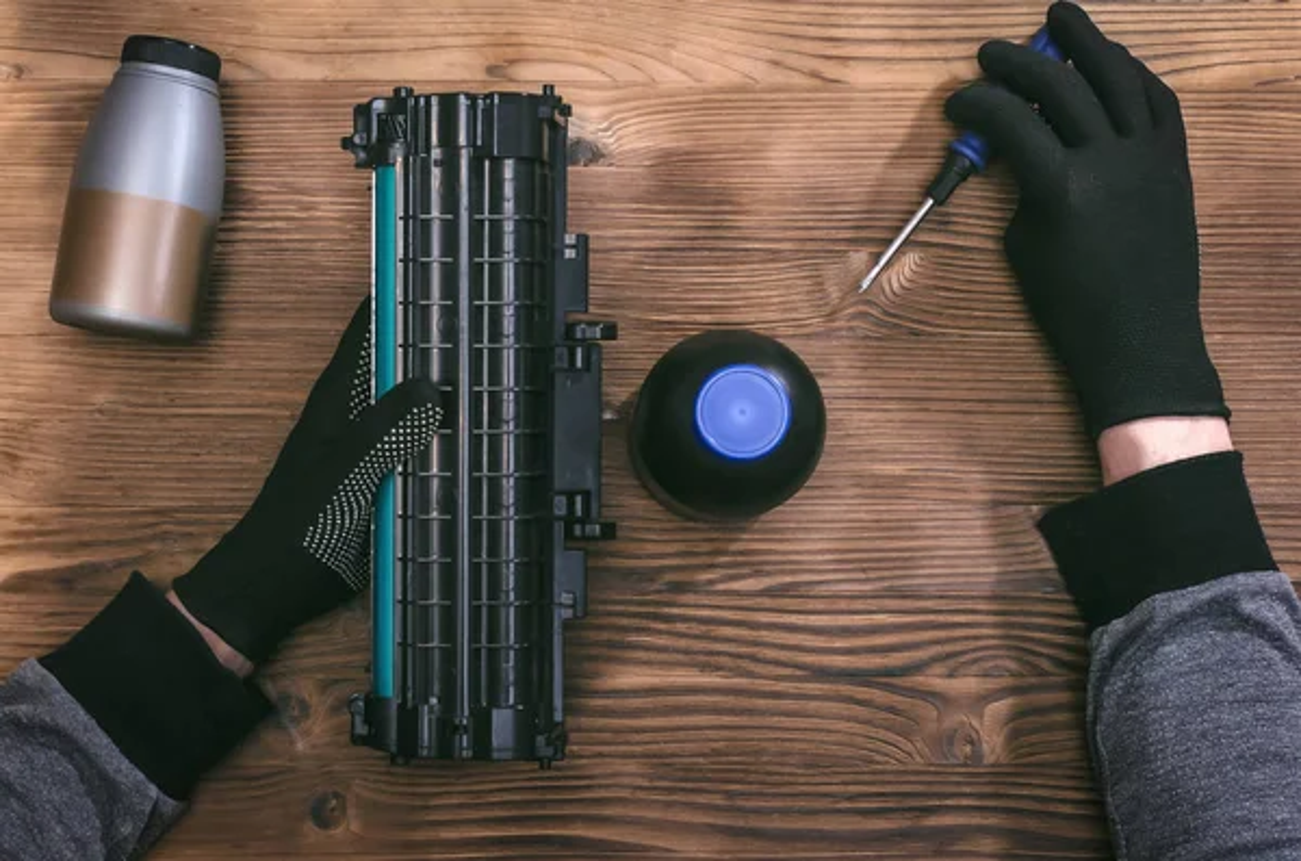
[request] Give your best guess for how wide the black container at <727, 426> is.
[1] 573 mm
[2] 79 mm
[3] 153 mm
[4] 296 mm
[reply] [2]
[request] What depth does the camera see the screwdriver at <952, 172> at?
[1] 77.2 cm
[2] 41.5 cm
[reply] [1]
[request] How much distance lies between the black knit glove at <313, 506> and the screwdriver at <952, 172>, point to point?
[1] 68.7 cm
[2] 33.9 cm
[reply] [2]
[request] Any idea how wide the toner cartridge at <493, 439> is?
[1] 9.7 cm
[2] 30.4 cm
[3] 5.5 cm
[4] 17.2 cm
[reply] [1]
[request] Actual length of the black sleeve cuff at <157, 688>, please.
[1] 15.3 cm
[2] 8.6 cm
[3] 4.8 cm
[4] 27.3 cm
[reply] [2]
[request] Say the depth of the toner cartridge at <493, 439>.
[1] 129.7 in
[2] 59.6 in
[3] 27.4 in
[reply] [3]
